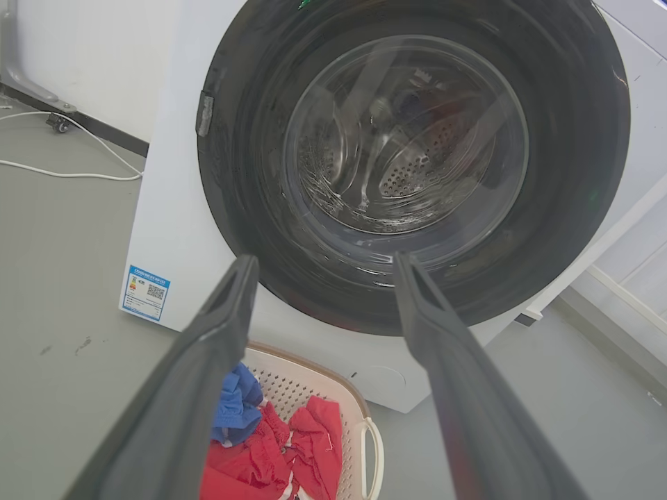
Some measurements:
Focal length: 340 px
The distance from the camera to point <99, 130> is 1.041 m.
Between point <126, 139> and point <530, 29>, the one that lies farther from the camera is point <126, 139>.
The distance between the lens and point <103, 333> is 0.607 m.
